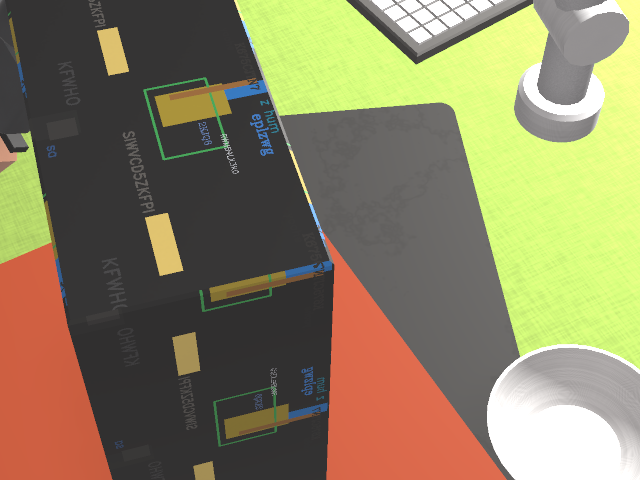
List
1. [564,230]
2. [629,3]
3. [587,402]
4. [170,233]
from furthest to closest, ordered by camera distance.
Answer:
[629,3] > [564,230] > [587,402] > [170,233]

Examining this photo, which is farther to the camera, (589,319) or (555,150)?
(555,150)

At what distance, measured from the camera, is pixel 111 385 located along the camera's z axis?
25.9 cm

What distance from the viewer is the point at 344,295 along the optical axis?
58.9 cm

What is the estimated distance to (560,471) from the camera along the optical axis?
0.847 m

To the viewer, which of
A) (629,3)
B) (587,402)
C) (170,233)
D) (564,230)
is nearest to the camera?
(170,233)

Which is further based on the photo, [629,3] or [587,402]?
[629,3]

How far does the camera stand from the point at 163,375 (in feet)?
0.859

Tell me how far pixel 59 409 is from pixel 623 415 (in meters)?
0.474

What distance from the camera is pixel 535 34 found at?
44.63 inches

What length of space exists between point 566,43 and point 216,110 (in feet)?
2.373

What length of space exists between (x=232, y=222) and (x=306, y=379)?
5.0cm

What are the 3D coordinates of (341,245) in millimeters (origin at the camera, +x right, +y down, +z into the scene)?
(18, 5, 974)

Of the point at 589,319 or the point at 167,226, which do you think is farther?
the point at 589,319

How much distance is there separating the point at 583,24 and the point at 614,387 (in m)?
0.290

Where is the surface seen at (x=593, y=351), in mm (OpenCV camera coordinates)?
(203, 83, 868)

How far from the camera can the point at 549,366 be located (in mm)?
874

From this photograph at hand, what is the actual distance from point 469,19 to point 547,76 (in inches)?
5.56

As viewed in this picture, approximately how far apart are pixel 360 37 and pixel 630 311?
37.9 centimetres

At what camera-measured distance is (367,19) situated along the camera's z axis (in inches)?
44.87

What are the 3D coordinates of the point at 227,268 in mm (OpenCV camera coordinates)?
(-19, 6, 245)

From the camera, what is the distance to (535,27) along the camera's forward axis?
1.140 meters

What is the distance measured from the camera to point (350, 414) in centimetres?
54.8
